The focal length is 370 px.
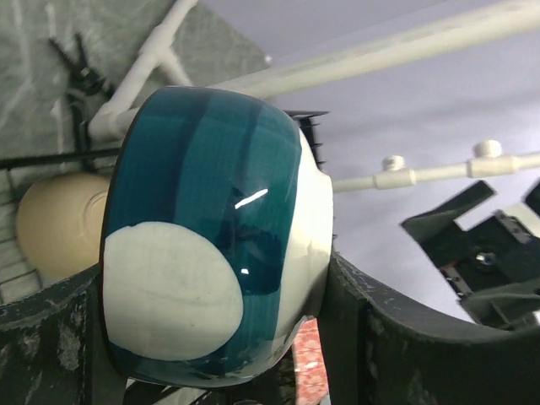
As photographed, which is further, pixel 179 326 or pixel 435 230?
pixel 435 230

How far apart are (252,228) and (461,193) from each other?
1.326ft

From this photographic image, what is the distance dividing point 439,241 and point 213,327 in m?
0.409

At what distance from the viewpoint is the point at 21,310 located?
2.95 inches

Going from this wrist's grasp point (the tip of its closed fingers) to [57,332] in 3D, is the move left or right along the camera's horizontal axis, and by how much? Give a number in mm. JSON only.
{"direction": "left", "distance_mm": 27}

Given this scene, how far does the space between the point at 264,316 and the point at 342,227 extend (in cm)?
85.3

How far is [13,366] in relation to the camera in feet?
0.185

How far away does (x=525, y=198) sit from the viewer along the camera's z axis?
0.426 meters

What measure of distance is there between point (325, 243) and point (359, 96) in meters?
0.869

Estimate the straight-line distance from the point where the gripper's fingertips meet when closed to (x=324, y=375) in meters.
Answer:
0.177

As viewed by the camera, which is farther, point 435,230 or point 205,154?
point 435,230

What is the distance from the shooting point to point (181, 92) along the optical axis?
111mm

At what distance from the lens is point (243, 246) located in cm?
9.4

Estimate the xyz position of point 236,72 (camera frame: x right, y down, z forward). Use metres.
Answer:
(-0.075, -0.289, 0.806)

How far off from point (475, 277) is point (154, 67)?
0.500m

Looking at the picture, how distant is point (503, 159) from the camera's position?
0.606m

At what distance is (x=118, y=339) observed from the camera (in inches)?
3.81

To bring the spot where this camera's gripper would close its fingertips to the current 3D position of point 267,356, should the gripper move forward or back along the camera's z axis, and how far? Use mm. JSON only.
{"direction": "back", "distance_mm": 43}

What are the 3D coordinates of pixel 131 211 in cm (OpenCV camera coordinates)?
(-3.6, 0.2, 9.1)

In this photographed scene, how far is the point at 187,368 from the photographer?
99 mm

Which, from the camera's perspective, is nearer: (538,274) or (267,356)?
(267,356)

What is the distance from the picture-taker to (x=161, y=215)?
91mm

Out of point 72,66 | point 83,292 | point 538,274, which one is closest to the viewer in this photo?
point 83,292

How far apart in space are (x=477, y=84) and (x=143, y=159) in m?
0.896

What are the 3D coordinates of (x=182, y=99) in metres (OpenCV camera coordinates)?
(-0.026, -0.030, 0.107)

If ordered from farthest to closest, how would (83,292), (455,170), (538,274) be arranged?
1. (455,170)
2. (538,274)
3. (83,292)

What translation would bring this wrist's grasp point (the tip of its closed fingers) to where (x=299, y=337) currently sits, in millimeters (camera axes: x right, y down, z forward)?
(37, 80, 118)
